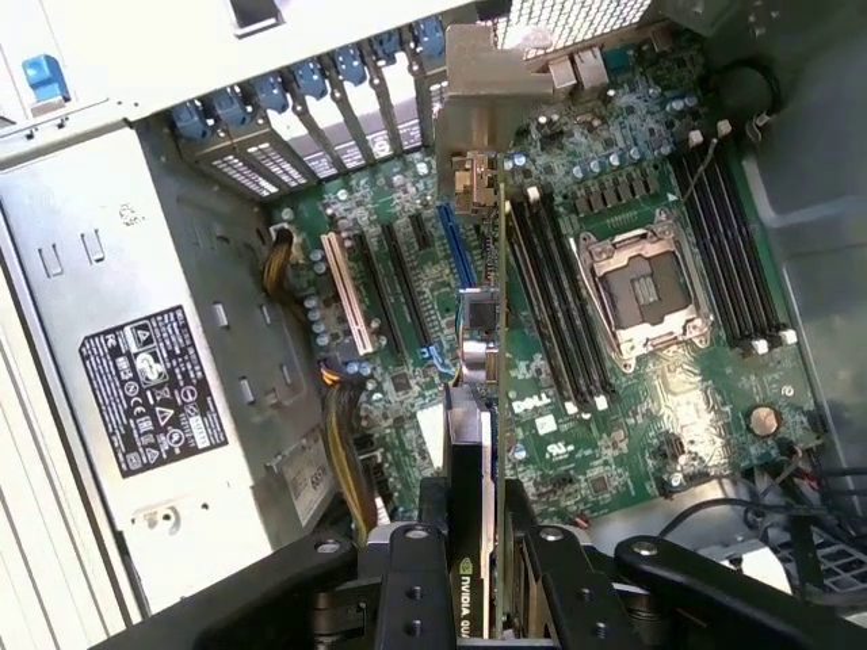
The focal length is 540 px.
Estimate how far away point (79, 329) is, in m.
0.232
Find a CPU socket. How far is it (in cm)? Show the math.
Location: (640, 276)
Edges: (626, 234), (665, 346)
Size in the image = √((665 - 626)² + (346 - 234)²) = 119 px
Real size ≈ 8.3 cm
Distance from the camera = focal length · real size / size in the image = 540 · 8.3 / 119 = 37.7 cm
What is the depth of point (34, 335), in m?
0.231
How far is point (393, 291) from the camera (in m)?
0.374
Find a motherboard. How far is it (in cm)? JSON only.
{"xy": [657, 382], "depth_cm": 37.4}
